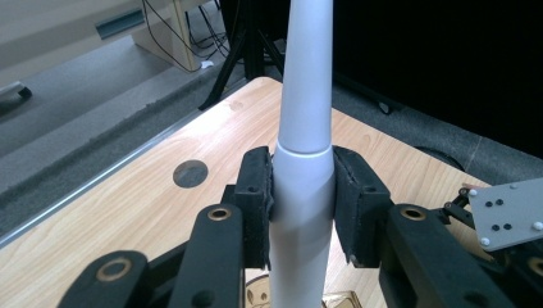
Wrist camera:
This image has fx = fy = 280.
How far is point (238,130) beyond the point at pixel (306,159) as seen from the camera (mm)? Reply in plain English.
Close to 368mm.
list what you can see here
A black gripper, a long white tapered object, a light wood tabletop with a dark round disc, a grey metal plate, some cables and a grey floor.
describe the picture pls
A black two-fingered gripper holds a smooth white rod-like object upright over a light wood-grain table, with a grey floor and dark stand behind.
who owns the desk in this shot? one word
Unknown
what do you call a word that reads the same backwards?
a palindrome
